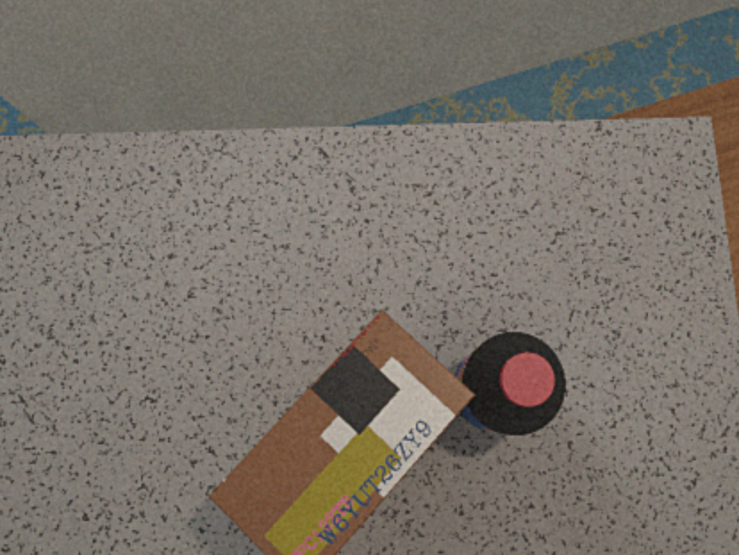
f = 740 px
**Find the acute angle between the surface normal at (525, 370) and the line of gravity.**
Approximately 0 deg.

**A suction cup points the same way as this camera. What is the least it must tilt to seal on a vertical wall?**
Approximately 79 deg.

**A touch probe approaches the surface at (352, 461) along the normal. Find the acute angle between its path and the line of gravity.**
Approximately 0 deg.

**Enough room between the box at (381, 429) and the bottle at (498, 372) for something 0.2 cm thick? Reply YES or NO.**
YES.

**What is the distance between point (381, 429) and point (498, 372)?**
Approximately 10.9 cm.

